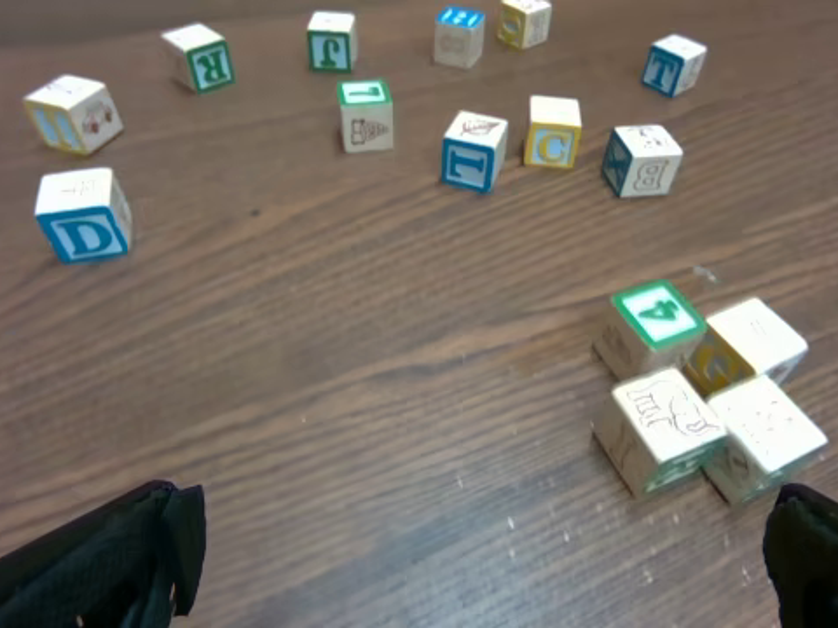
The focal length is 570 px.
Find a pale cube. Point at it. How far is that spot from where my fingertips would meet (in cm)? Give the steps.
Where the fingertips would meet: pixel (459, 516), depth ≈ 9.5 cm
Pale cube: pixel (72, 110), depth ≈ 30.4 cm
Forward = object depth - fingertip depth = 30.4 - 9.5 = 20.9 cm
Right of the fingertips ≈ -21.2 cm
Down from the fingertips ≈ -14.5 cm
Total distance = sqrt(forward^2 + right^2 + down^2) = sqrt(20.9^2 + (-21.2)^2 + (-14.5)^2) = 33.1 cm
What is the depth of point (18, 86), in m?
0.371
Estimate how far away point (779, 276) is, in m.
0.294
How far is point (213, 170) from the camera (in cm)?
32.3
